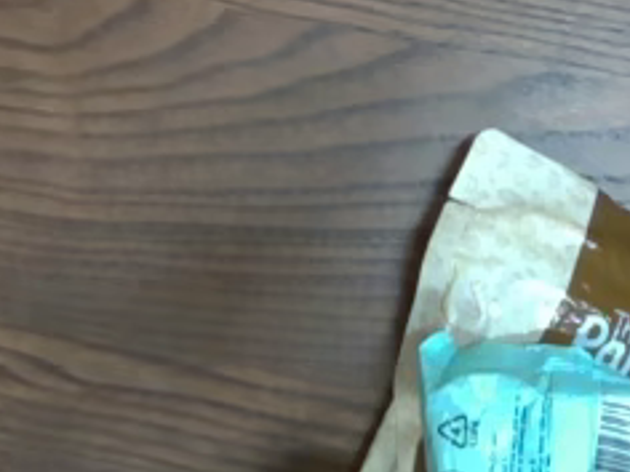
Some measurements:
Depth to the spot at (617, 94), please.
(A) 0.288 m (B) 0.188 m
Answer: (A) 0.288 m
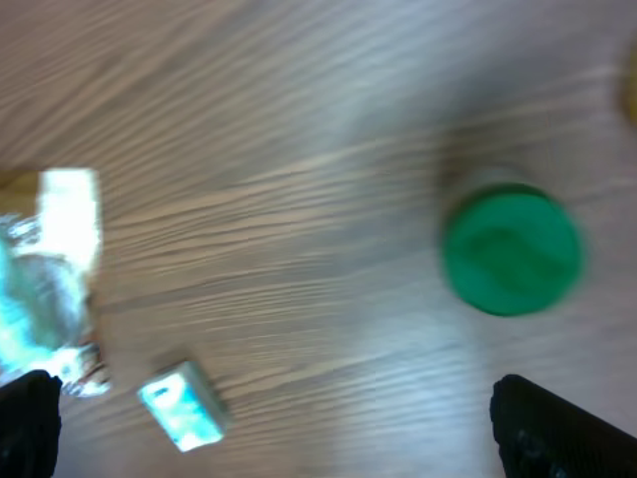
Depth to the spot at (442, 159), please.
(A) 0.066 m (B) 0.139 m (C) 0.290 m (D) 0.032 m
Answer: (C) 0.290 m
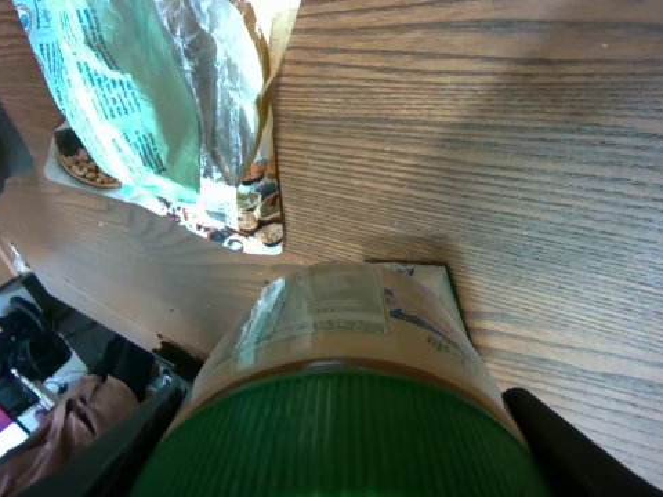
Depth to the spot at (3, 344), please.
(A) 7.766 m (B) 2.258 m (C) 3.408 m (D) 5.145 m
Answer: (C) 3.408 m
